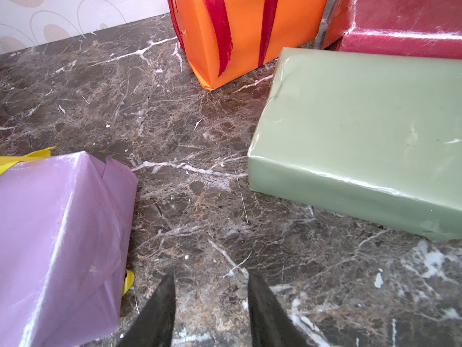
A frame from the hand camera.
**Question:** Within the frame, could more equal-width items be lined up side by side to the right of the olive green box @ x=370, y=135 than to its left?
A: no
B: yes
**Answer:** A

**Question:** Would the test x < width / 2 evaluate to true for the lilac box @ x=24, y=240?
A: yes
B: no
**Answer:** A

